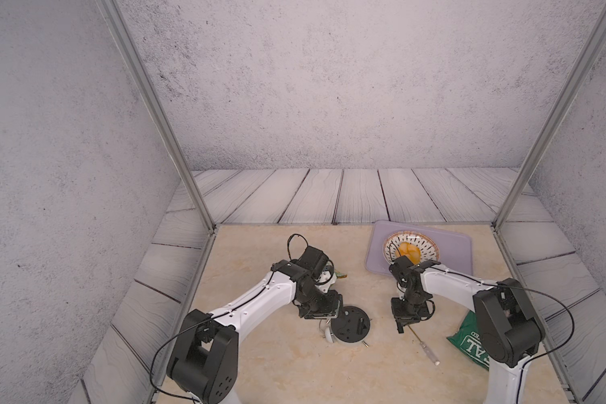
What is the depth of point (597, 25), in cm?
75.3
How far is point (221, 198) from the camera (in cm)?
117.8
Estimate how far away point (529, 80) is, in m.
0.863
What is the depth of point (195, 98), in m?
0.893
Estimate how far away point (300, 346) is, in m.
0.910
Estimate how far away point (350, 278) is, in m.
1.069
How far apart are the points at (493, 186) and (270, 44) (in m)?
0.880
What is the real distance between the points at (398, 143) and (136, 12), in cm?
77.2
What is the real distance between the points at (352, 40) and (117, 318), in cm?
91.5
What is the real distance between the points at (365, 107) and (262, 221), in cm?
61.0
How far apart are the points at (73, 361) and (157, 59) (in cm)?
76.4
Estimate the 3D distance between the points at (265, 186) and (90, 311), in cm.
64.9
